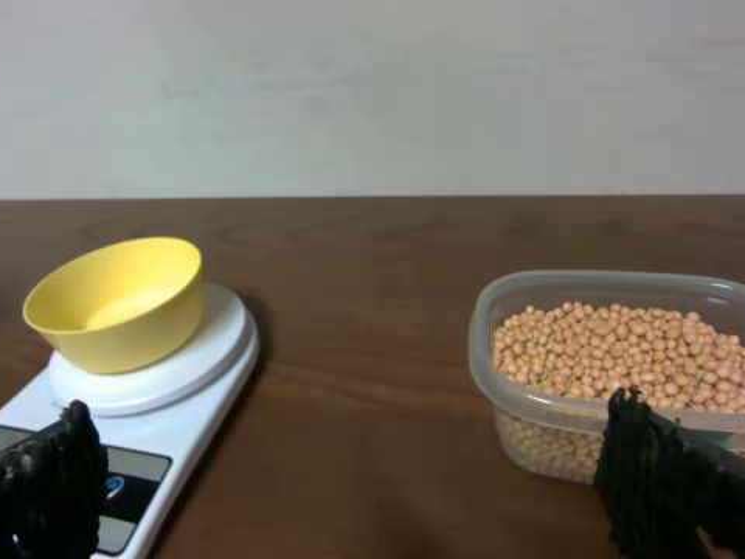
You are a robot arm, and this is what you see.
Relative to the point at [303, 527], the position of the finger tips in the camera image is higher.
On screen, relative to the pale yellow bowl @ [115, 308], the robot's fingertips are lower.
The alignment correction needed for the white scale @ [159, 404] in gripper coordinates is 113 mm to the left and 127 mm down.
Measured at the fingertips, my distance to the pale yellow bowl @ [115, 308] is 334 mm.
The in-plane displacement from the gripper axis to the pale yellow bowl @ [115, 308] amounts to 174 mm to the left and 109 mm down.
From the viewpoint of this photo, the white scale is 307 mm away.
